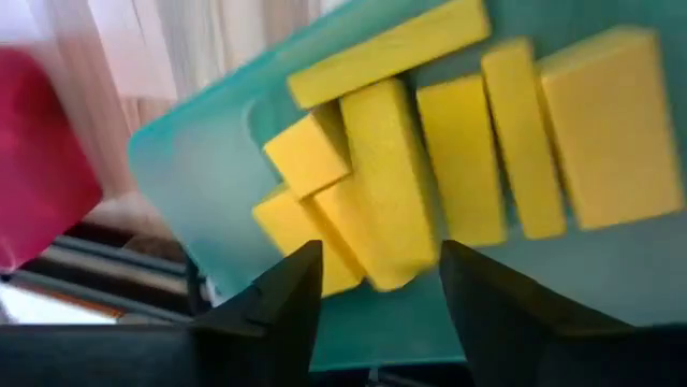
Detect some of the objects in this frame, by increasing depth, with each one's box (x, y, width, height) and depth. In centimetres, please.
- yellow block: [541, 27, 143, 202]; 10.7 cm
- yellow block: [288, 0, 203, 108]; 11.4 cm
- yellow block: [482, 38, 84, 201]; 11.7 cm
- yellow block: [418, 74, 88, 172]; 12.9 cm
- red object: [0, 48, 102, 224]; 21.8 cm

